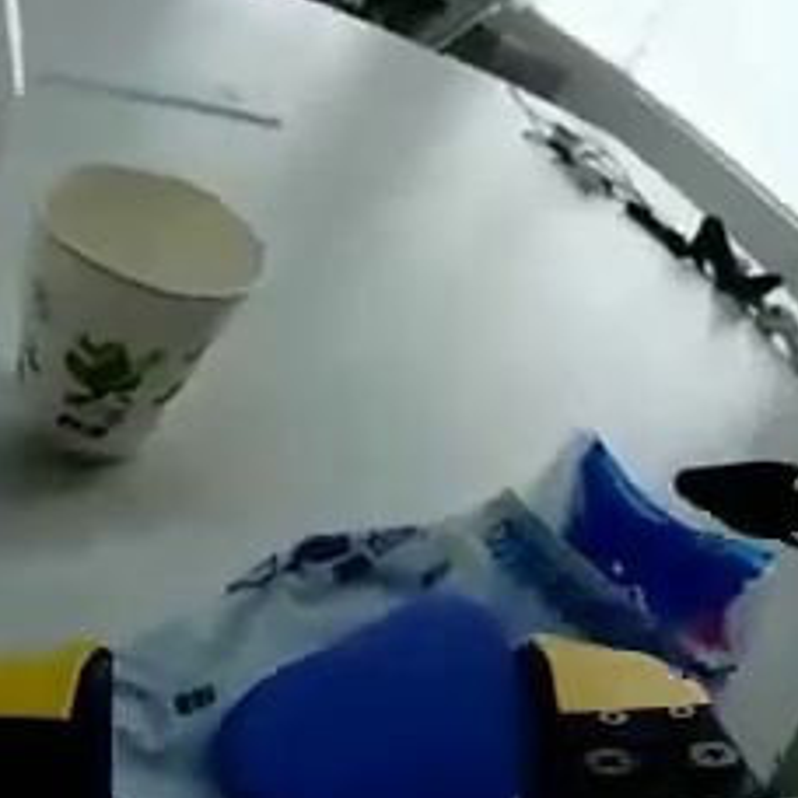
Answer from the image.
I need to know whether the cup is narrow enough for fingers that open to 10 cm. Is it? Reply YES or NO. YES
Considering only horizontal position, should the cup be moved right or left to be centred in the frame? right
